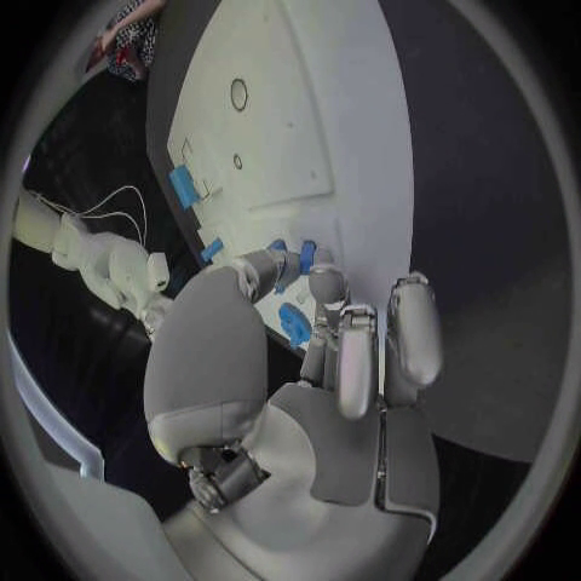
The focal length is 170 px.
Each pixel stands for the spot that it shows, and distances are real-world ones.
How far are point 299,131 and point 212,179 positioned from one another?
14.1 cm

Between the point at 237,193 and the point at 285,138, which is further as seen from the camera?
the point at 237,193

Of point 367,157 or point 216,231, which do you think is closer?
point 367,157

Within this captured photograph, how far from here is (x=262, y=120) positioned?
9.5cm

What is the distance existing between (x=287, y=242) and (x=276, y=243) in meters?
0.01

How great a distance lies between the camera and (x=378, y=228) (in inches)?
3.83

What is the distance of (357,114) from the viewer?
67 millimetres

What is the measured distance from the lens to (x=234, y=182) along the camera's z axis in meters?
0.16

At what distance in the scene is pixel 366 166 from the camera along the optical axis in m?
0.08

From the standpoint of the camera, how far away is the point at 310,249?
12.9cm

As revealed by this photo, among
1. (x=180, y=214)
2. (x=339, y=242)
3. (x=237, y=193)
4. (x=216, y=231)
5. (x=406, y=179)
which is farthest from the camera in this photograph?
(x=180, y=214)

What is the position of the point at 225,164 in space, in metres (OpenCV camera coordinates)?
(-0.074, -0.110, 0.149)

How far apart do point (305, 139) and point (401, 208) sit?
0.226 ft

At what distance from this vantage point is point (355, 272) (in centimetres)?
12.9

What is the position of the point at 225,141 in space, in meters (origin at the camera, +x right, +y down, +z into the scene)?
(-0.068, -0.119, 0.129)

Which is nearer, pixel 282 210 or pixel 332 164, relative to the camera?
pixel 332 164

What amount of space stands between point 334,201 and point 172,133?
1.033 feet

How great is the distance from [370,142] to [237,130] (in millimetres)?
111

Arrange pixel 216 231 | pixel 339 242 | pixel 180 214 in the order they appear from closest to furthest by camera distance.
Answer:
1. pixel 339 242
2. pixel 216 231
3. pixel 180 214

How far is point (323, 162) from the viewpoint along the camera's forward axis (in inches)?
3.55

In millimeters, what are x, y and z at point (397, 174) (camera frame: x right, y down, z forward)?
(59, -52, 72)

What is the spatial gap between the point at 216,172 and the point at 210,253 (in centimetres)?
10.9

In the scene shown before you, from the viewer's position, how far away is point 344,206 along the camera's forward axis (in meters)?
0.10
